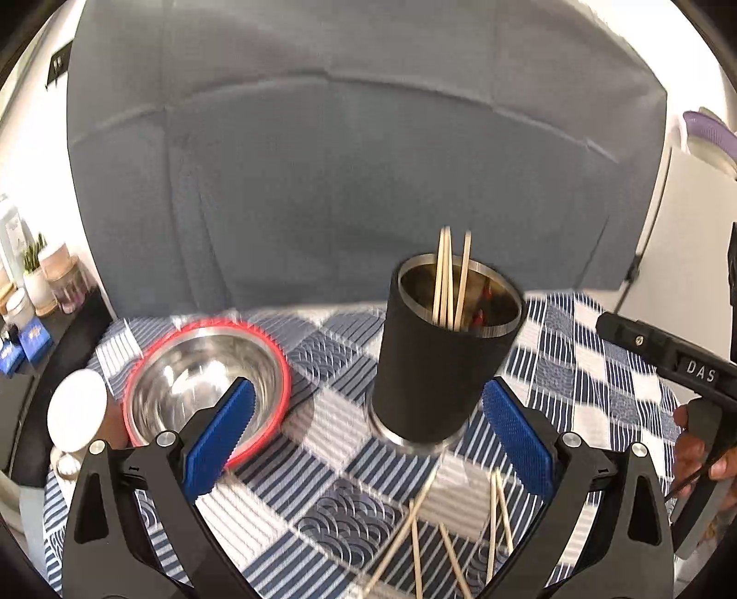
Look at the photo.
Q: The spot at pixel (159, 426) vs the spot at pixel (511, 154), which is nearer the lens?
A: the spot at pixel (159, 426)
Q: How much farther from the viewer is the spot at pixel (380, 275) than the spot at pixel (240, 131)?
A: around 15.5 centimeters
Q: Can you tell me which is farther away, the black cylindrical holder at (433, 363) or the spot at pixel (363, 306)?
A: the spot at pixel (363, 306)
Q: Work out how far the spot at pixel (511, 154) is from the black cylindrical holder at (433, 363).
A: around 32.2 centimeters
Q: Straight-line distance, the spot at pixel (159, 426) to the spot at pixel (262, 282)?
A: around 23.4 centimeters
